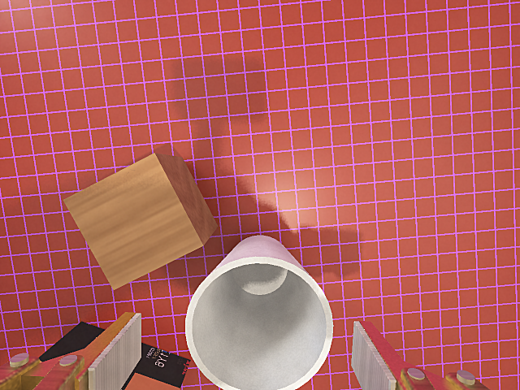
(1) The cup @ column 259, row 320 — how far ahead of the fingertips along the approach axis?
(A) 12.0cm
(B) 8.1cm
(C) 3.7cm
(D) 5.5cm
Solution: D
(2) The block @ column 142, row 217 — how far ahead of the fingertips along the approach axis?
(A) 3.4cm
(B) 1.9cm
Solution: A
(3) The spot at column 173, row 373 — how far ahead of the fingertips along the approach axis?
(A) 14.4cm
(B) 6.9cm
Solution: B
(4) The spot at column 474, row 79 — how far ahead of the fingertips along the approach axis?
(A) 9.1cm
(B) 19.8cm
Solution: A
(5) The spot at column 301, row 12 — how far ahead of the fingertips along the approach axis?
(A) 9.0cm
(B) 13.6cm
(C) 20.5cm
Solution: A
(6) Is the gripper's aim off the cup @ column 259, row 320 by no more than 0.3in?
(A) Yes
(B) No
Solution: B
